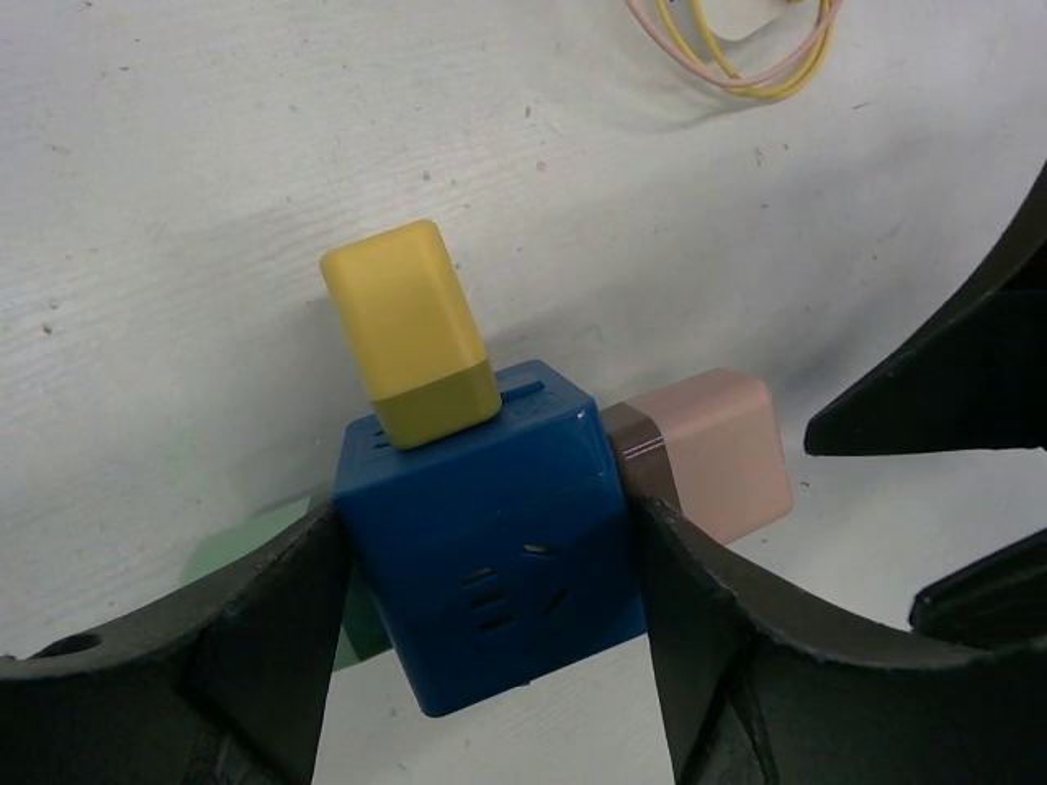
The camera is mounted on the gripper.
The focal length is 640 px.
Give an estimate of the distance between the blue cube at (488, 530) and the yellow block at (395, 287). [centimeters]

About 5.3 centimeters.

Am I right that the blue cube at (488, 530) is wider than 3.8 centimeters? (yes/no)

yes

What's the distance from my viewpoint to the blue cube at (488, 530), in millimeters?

Around 132 millimeters.

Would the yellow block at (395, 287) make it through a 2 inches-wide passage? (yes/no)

yes

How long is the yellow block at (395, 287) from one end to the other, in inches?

1.7 inches.

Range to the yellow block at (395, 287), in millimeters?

Somewhere near 127 millimeters.

